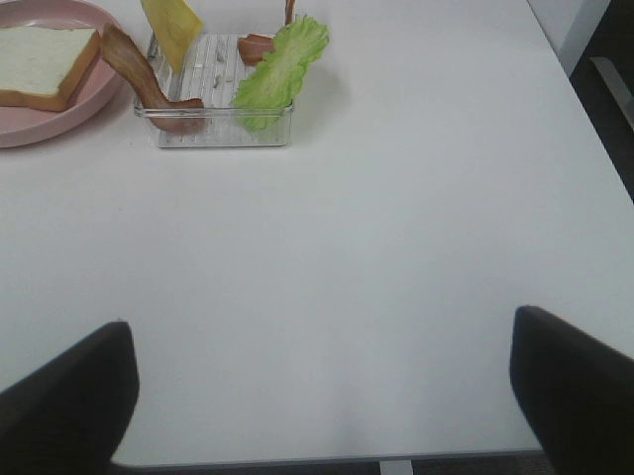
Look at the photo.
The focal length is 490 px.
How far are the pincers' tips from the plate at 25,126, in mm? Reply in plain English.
The distance separating the plate at 25,126 from the fingertips is 437 mm.
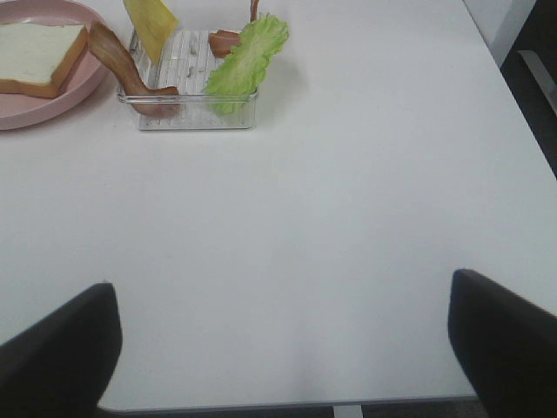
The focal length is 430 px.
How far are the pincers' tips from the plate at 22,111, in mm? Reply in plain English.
The distance separating the plate at 22,111 from the fingertips is 437 mm.
